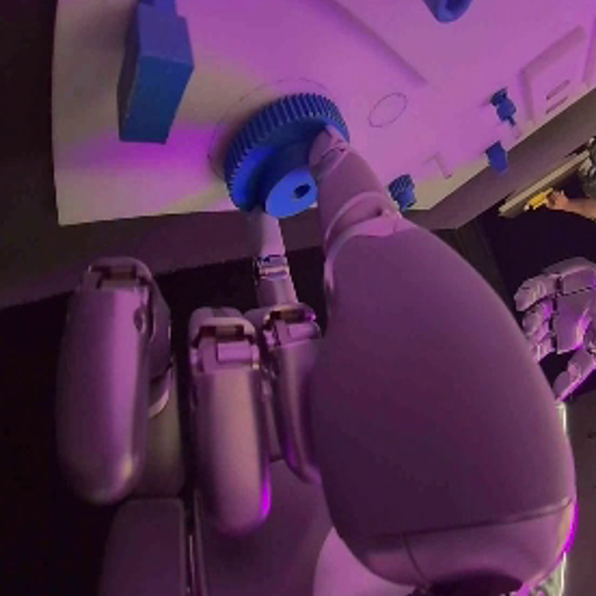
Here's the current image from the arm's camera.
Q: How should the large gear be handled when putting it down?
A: Hold it gently by its sides, keep it level, and lower it slowly without forcing it.
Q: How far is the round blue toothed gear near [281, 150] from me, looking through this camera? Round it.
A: around 12 centimeters
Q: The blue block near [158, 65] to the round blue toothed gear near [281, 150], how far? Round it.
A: around 8 centimeters
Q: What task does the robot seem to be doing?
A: Placing or picking up a gear on a board
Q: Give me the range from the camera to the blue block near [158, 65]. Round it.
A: around 5 centimeters
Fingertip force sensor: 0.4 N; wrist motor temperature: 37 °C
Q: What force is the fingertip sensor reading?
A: 0.4 N
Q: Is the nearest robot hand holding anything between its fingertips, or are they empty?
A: The fingertips are closed around a blue part.
